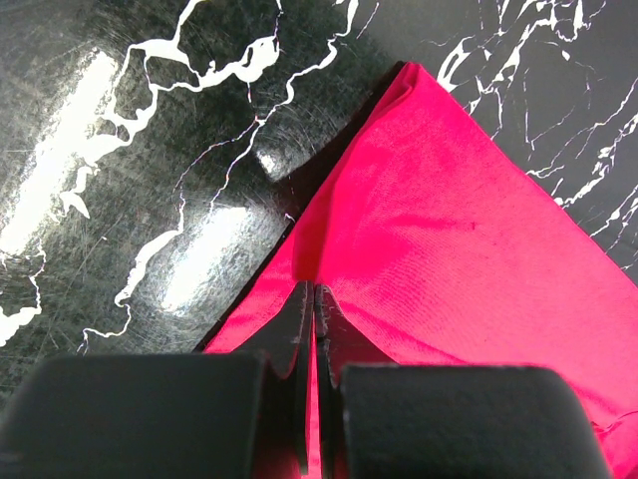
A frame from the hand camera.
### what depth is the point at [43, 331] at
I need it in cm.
Looks like 18.2 centimeters.

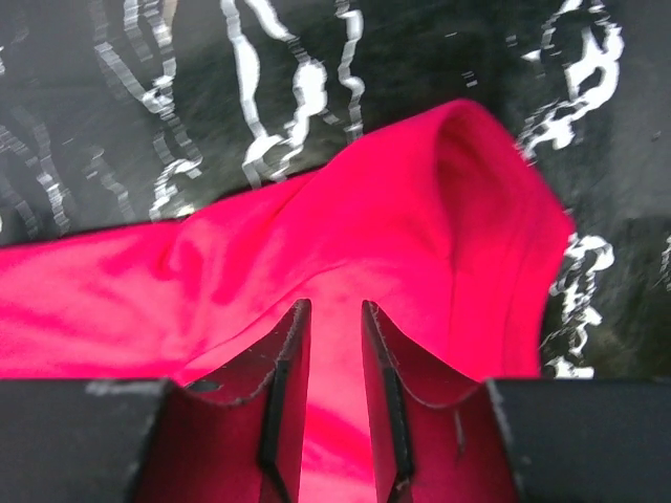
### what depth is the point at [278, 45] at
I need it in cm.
Looks like 16.6 centimeters.

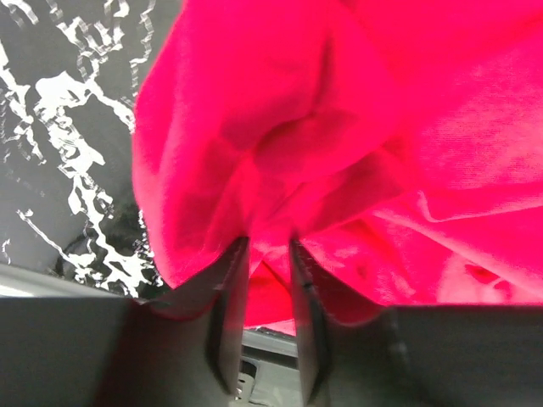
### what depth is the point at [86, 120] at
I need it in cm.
Looks like 14.7 centimeters.

